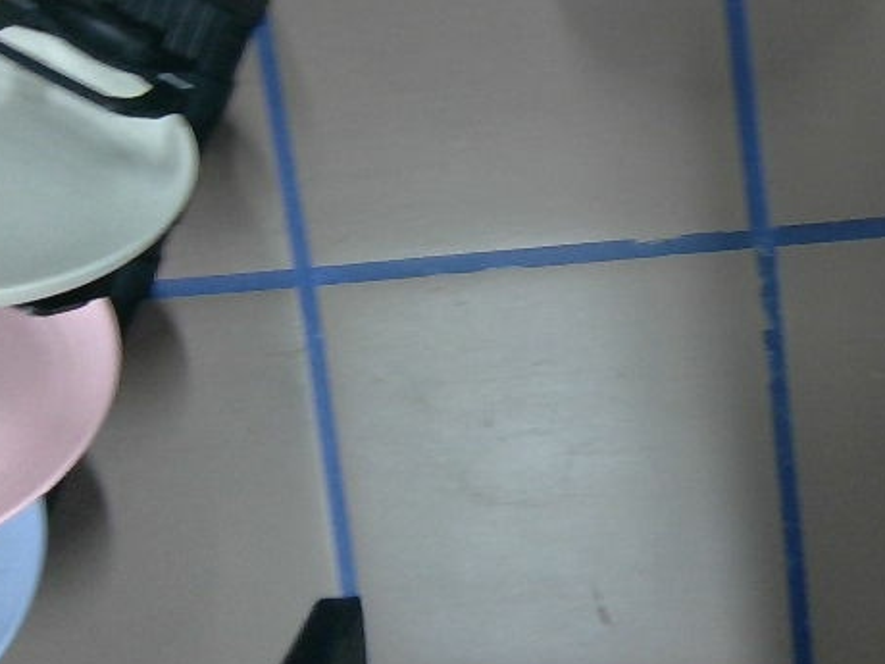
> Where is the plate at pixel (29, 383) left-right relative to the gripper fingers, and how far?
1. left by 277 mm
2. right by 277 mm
1.
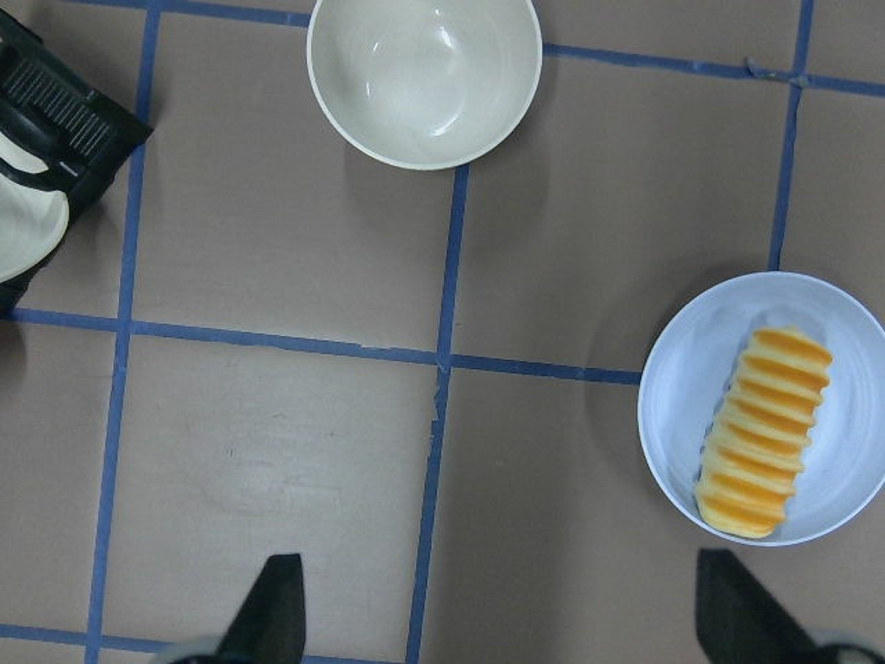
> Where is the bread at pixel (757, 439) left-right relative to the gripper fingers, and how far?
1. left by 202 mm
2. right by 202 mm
2.
